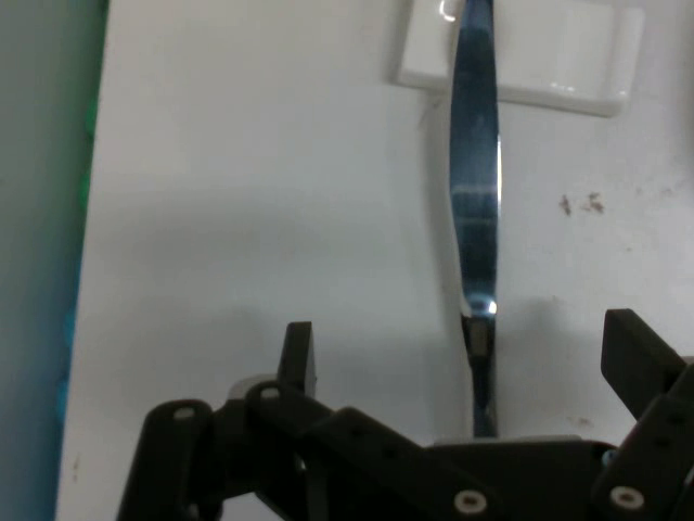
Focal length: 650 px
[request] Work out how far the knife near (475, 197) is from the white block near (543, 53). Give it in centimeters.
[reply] 5.0 centimeters
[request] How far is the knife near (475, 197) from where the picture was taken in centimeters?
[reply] 21.8 centimeters
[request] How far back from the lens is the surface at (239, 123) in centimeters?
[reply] 23.9 centimeters
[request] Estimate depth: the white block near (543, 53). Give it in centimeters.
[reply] 21.2 centimeters
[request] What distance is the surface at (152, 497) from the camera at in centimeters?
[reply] 10.2 centimeters
